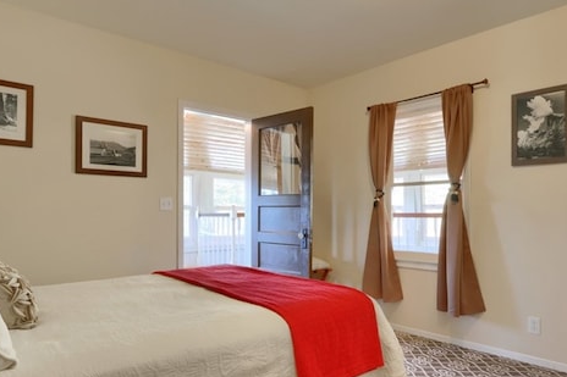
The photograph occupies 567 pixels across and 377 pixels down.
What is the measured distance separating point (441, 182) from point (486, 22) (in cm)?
135

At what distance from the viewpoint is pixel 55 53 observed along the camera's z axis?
9.93 ft

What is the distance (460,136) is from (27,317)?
3.22m

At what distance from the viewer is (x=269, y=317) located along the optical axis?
5.18 feet

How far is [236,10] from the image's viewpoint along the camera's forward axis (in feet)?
9.52

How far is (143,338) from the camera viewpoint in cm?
131

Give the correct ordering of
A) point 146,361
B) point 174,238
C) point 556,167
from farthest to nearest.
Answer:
point 174,238, point 556,167, point 146,361

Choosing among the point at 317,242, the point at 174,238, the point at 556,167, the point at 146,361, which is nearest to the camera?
the point at 146,361

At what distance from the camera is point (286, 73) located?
13.9ft

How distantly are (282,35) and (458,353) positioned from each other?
121 inches

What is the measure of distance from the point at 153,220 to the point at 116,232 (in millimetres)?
335

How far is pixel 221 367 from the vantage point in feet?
4.36

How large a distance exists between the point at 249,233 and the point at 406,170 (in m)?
1.88

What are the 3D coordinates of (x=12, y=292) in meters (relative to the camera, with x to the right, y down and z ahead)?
(-1.07, 0.41, 1.48)

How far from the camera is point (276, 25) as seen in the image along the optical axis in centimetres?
311

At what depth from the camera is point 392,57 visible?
3.74m

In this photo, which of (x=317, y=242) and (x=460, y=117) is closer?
(x=460, y=117)

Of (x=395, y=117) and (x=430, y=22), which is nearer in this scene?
(x=430, y=22)

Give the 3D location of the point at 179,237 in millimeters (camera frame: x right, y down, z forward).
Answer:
(-999, 475, 3572)

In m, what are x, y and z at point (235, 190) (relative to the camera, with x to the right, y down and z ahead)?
(-0.72, 0.05, 5.63)

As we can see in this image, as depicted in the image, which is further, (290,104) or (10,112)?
(290,104)

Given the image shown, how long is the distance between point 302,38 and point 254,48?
49 centimetres

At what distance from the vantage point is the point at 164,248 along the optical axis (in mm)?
3490
